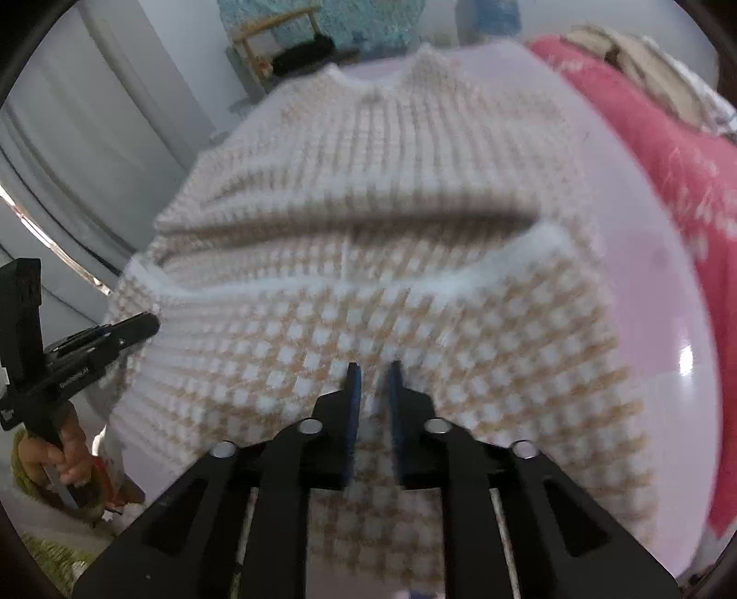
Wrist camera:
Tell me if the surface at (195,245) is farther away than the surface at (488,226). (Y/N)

Y

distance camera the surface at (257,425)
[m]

About 0.125 meters

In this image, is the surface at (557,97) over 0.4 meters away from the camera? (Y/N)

N

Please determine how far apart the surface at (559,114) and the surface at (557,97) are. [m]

About 0.074 meters

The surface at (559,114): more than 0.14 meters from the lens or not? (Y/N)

Y

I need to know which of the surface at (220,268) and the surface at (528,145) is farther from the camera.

The surface at (220,268)

